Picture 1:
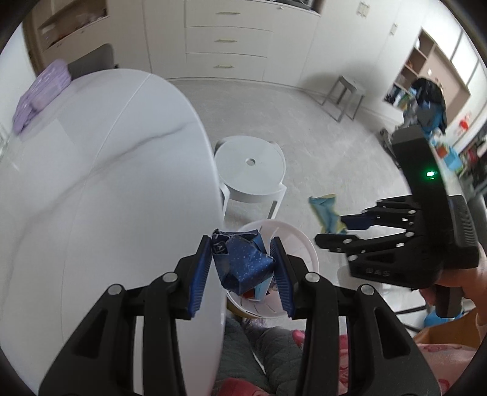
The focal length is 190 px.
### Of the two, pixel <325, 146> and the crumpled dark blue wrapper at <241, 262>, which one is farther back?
Pixel <325, 146>.

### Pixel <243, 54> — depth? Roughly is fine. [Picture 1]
1.4 m.

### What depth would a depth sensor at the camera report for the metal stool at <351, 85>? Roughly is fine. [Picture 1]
1.2 m.

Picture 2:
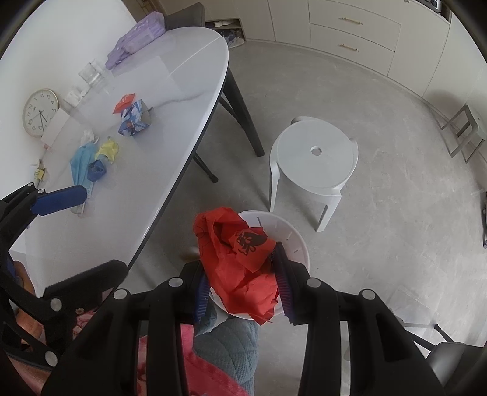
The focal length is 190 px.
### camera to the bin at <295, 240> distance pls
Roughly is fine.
0.4 m.

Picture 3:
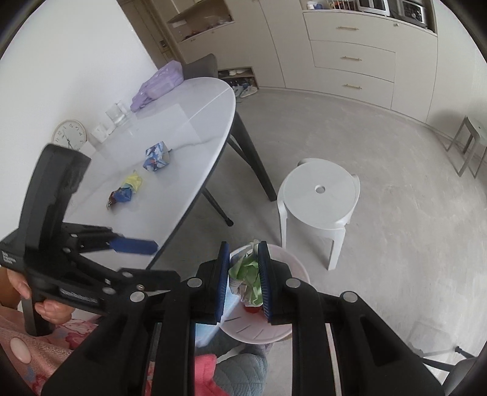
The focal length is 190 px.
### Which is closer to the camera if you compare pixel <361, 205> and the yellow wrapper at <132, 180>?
The yellow wrapper at <132, 180>.

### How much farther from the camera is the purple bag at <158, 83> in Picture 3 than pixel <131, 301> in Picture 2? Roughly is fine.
0.7 m.

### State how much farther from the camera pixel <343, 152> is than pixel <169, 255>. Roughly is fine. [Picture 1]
1.2 m.

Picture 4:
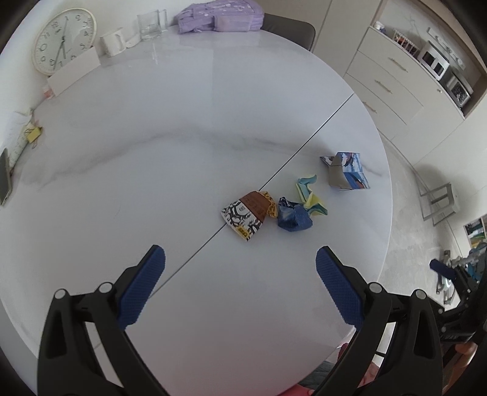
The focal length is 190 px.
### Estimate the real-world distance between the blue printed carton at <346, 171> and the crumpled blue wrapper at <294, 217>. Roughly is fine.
0.1 m.

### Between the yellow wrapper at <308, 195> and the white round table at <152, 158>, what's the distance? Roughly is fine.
0.2 m.

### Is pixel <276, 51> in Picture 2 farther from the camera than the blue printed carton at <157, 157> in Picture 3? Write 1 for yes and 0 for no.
1

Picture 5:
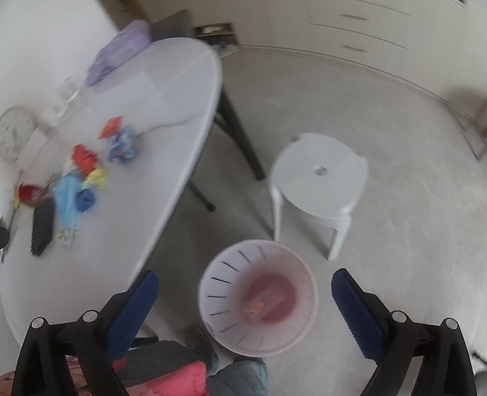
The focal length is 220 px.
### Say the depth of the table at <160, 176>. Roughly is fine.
0.3 m.

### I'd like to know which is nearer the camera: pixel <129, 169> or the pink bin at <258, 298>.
Pixel <129, 169>.

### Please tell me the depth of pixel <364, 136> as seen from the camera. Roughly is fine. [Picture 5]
1.1 m.

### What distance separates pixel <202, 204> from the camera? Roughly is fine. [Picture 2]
1.1 m.

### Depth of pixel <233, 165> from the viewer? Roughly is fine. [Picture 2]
1.1 m.

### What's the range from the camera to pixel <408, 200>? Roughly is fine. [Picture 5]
0.9 m.

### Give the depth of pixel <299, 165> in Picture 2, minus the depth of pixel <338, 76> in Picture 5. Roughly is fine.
-0.8 m.

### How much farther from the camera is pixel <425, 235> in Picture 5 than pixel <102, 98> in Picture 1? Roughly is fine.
0.4 m.

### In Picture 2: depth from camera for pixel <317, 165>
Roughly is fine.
0.5 m.

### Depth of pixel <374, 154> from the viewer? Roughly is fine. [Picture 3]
1.1 m.

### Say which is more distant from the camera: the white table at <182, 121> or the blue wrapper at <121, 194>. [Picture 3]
The white table.

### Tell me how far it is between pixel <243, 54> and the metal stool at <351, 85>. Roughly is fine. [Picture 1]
1.0 m.

